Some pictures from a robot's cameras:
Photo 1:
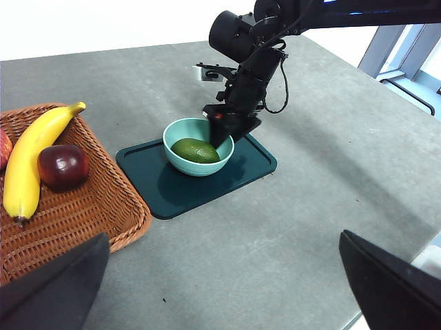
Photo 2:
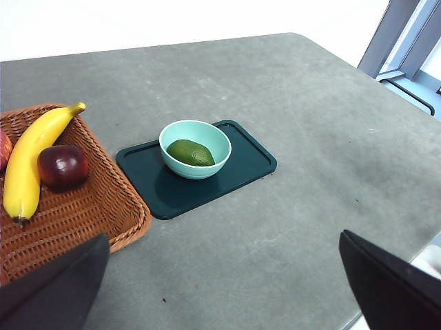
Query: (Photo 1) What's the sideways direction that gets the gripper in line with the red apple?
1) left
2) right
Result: 1) left
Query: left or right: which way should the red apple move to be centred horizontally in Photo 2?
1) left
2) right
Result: 2) right
